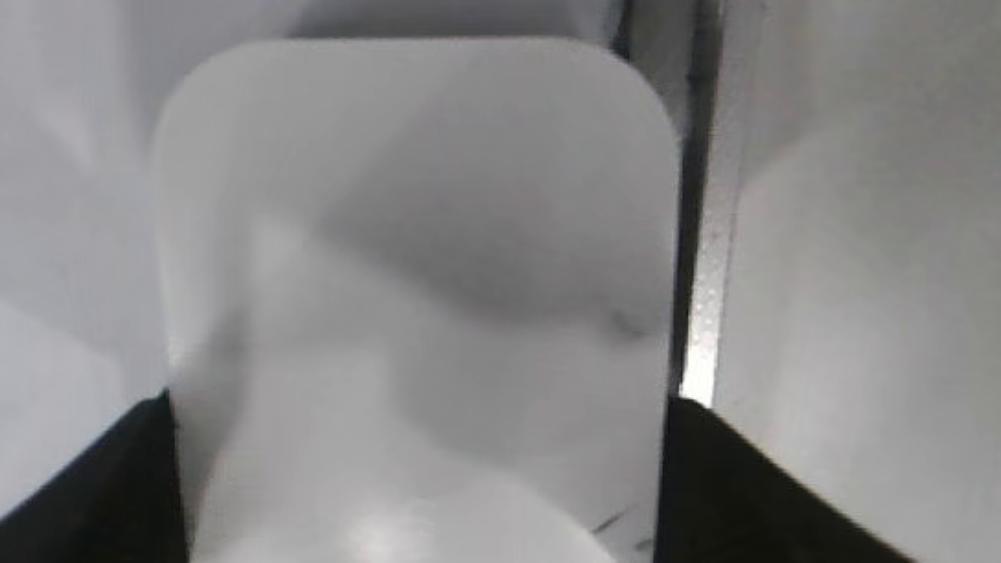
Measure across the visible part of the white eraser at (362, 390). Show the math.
Actual size ≈ 5.9 cm
Endpoints: (173, 390), (665, 390)
Size in the image = 665 - 173 = 492 px
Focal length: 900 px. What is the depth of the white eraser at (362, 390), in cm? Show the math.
Depth = focal length · actual size / size in the image = 900 · 5.9 / 492 = 10.8 cm
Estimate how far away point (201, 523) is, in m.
0.114
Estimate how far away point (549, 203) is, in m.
0.101
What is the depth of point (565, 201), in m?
0.101
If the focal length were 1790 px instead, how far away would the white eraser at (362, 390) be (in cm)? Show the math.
Depth = focal length · actual size / size in the image = 1790 · 5.9 / 492 = 21.5 cm
